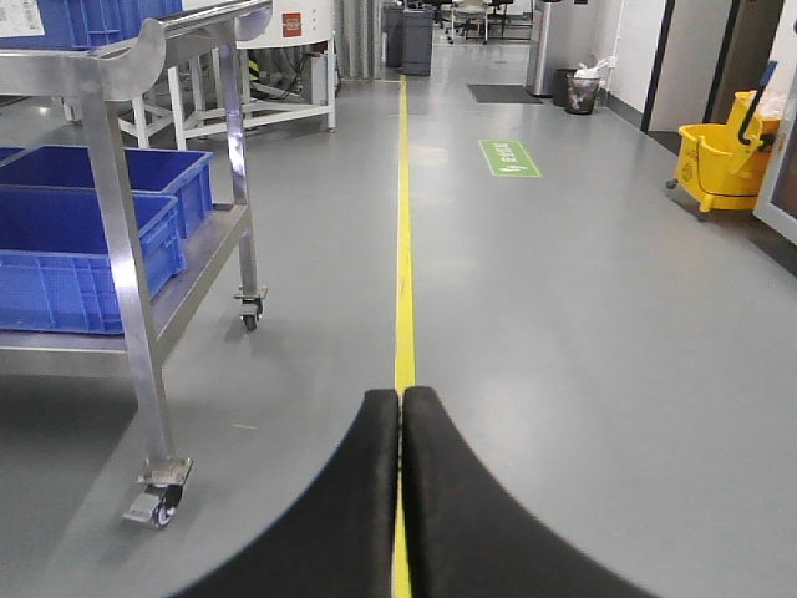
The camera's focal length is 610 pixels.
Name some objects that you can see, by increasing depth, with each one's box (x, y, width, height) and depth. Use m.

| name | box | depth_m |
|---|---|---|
| metal rolling cart | [0, 0, 271, 528] | 0.866 |
| blue plastic crate | [0, 188, 186, 146] | 1.098 |
| blue plastic crate | [0, 146, 213, 92] | 1.455 |
| yellow mop bucket | [667, 66, 113, 152] | 2.719 |

